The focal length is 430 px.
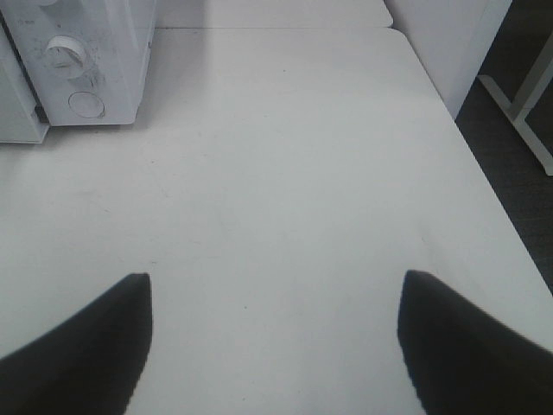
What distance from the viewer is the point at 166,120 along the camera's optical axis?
1.751ft

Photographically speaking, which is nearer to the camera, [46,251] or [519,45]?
[46,251]

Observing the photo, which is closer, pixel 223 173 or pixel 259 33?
pixel 223 173

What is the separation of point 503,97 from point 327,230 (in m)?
1.63

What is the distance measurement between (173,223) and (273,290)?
124mm

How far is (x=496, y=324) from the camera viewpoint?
0.09 meters

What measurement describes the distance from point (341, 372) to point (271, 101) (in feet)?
1.15

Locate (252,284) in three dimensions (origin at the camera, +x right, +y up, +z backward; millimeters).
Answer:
(-21, -85, -393)

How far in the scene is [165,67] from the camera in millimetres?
607

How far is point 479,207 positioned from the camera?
0.47 metres

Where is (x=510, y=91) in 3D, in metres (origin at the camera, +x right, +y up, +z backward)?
(0.984, 0.419, -1.834)

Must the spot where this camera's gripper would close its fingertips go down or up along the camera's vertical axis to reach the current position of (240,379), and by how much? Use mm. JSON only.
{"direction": "down", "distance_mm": 116}

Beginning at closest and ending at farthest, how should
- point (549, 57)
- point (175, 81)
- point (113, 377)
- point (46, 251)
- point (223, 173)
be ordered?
point (113, 377) < point (46, 251) < point (223, 173) < point (175, 81) < point (549, 57)

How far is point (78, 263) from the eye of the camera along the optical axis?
39.8 cm

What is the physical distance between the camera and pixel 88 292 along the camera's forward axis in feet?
1.25

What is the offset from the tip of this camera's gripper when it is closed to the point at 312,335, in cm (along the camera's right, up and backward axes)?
(3.0, -9.0, -24.4)

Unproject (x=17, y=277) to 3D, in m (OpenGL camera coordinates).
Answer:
(-0.229, -0.076, -0.386)

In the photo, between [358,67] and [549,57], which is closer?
[358,67]

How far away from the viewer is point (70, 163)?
1.571ft

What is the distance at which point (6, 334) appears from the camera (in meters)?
0.35

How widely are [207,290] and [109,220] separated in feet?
0.42

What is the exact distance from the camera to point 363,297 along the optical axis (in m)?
0.39

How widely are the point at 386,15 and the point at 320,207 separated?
44.6cm

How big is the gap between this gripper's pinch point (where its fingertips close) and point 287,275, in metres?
0.28

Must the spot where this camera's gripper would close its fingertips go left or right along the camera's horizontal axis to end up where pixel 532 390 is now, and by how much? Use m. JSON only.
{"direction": "right", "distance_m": 0.038}

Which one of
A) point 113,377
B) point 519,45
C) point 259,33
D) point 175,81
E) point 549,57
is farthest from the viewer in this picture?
point 519,45

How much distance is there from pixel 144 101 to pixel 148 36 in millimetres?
97
